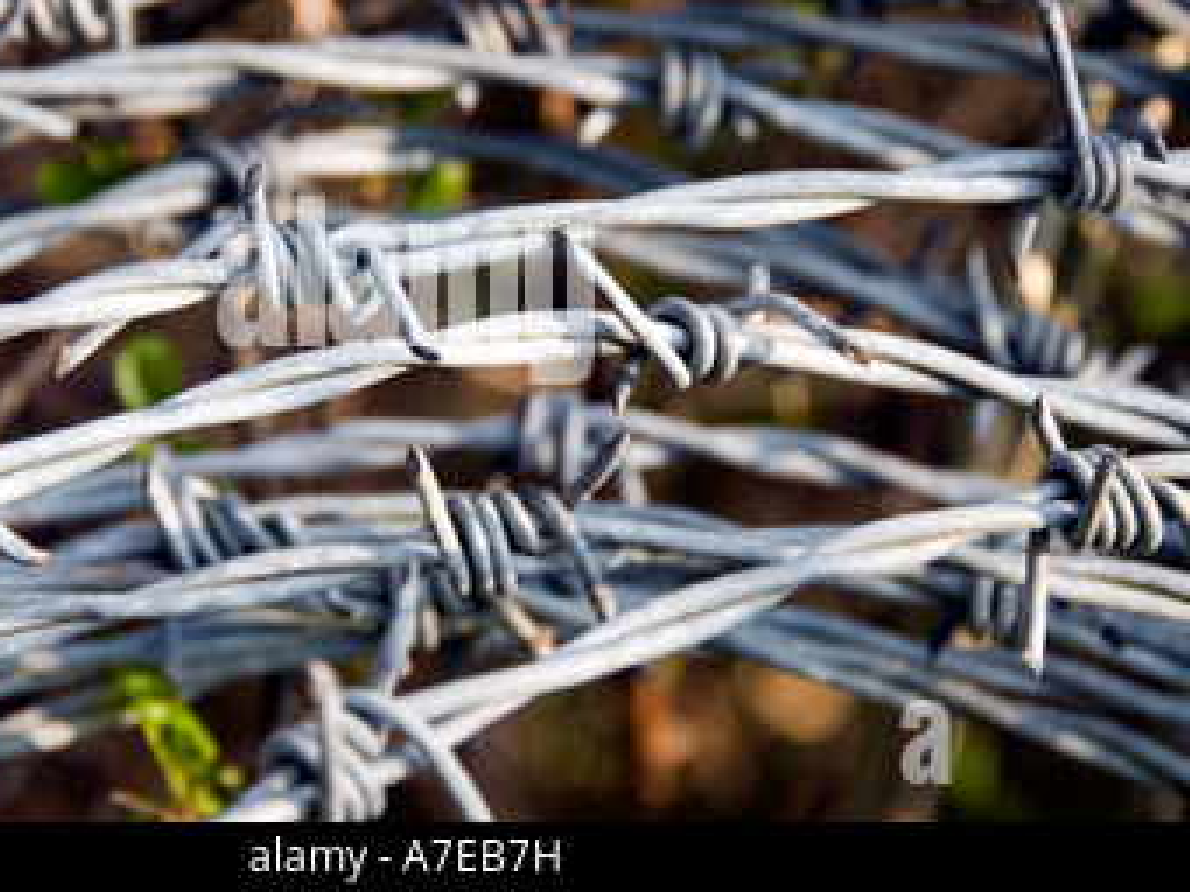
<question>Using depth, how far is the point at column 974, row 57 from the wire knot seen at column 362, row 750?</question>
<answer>about 164 millimeters</answer>
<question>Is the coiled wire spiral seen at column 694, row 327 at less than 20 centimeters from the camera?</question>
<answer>no</answer>
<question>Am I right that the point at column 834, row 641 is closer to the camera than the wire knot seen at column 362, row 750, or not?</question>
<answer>no</answer>
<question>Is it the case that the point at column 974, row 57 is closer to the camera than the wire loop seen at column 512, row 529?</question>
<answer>no</answer>
